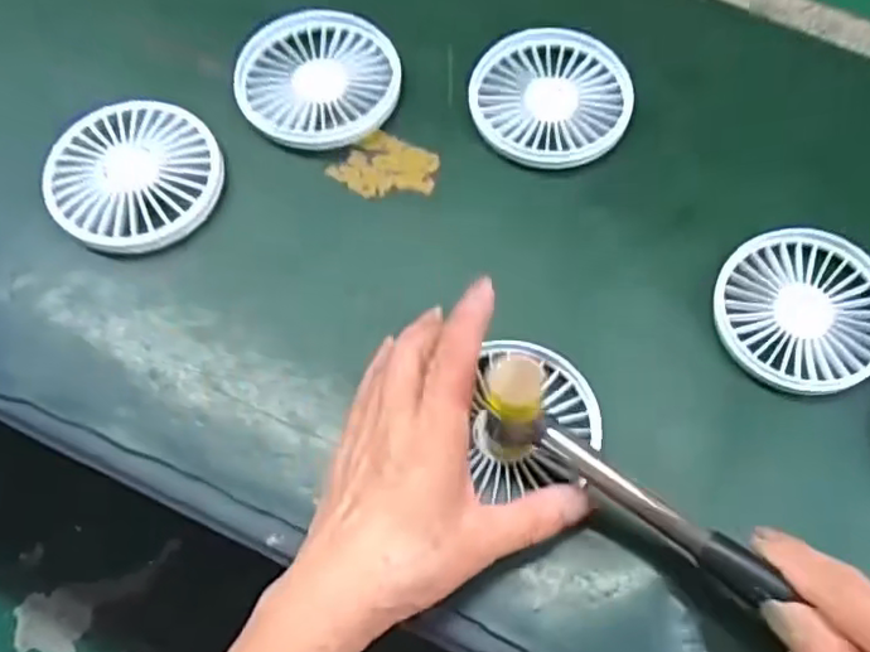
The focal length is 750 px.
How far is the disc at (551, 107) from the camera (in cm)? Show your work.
Endpoints: (468, 98), (634, 98)
Physical size ≈ 9.3 cm
Apparent size = 634 - 468 = 166 px
Depth = focal length × physical size / apparent size = 750 × 9.3 / 166 = 42.0 cm
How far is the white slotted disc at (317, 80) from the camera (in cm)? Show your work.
Endpoints: (232, 80), (402, 80)
Physical size ≈ 9.5 cm
Apparent size = 402 - 232 = 170 px
Depth = focal length × physical size / apparent size = 750 × 9.5 / 170 = 41.9 cm
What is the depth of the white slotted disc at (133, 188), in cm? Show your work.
Endpoints: (41, 175), (226, 175)
Physical size ≈ 9.8 cm
Apparent size = 226 - 41 = 185 px
Depth = focal length × physical size / apparent size = 750 × 9.8 / 185 = 39.7 cm
